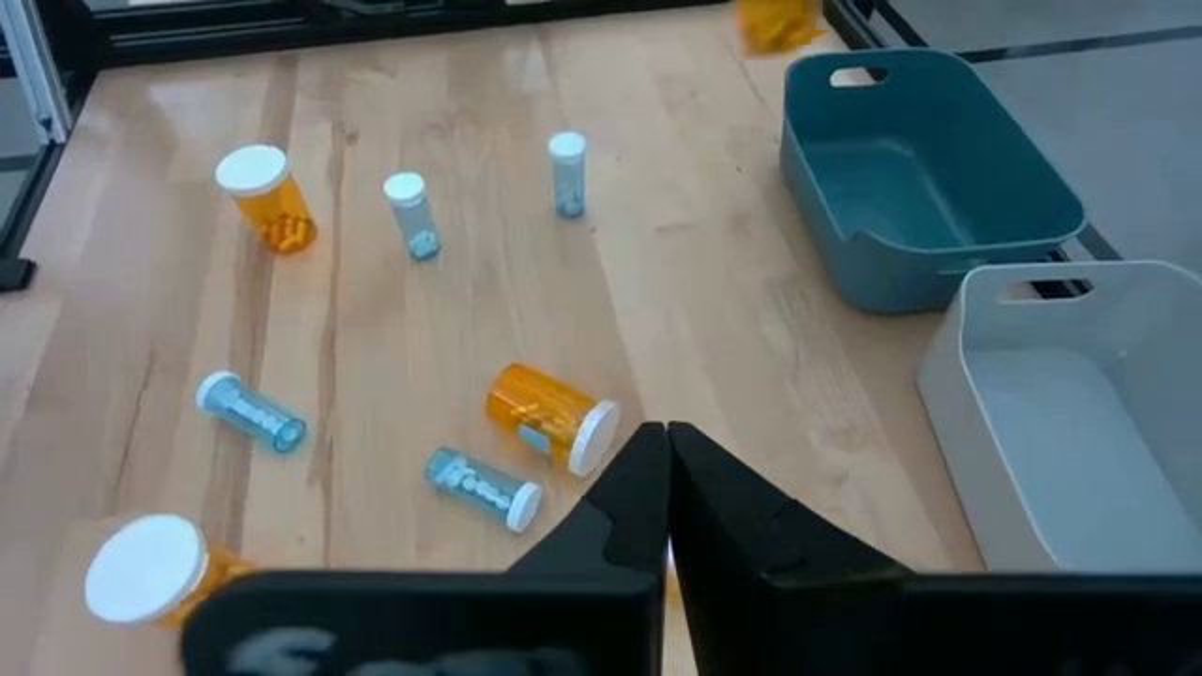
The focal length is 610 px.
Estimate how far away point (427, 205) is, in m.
0.412
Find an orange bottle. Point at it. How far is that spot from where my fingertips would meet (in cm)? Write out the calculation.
Where the fingertips would meet: pixel (662, 445), depth ~ 10.9 cm
Orange bottle: pixel (539, 410), depth ~ 33.4 cm
Forward = object depth - fingertip depth = 33.4 - 10.9 = 22.5 cm
Right of the fingertips ~ -4.5 cm
Down from the fingertips ~ 1.9 cm
Distance = sqrt(forward**2 + right**2 + down**2) = sqrt(22.5**2 + (-4.5)**2 + 1.9**2) = 23.0 cm
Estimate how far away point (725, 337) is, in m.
0.408
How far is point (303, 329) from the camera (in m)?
0.408
